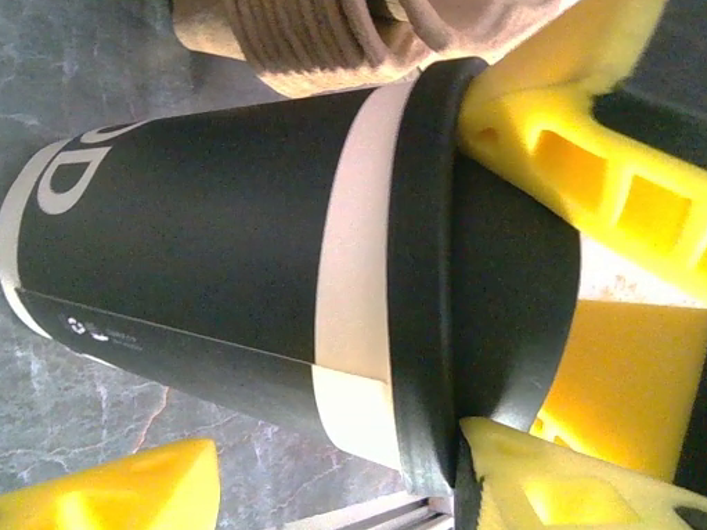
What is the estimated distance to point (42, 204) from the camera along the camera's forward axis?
12.5 cm

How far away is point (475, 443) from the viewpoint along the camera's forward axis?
0.081m

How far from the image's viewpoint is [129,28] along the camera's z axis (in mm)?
171

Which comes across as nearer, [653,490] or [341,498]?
[653,490]

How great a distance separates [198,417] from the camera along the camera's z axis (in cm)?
21.1

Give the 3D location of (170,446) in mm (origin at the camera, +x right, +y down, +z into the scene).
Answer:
(-29, 29, 85)

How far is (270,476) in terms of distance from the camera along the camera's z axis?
0.852 ft

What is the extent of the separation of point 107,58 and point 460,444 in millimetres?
153

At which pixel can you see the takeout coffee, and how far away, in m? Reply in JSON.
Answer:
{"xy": [202, 248], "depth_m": 0.097}

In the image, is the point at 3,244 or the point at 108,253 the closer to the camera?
the point at 108,253

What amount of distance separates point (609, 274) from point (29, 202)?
0.594 meters

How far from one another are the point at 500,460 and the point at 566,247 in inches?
1.31

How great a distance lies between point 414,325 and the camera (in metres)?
0.078

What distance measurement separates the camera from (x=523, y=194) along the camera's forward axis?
86 millimetres

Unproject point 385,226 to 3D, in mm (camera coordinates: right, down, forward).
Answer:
(5, -6, 81)

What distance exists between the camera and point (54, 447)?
0.153m

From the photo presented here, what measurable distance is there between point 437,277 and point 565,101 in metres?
0.027
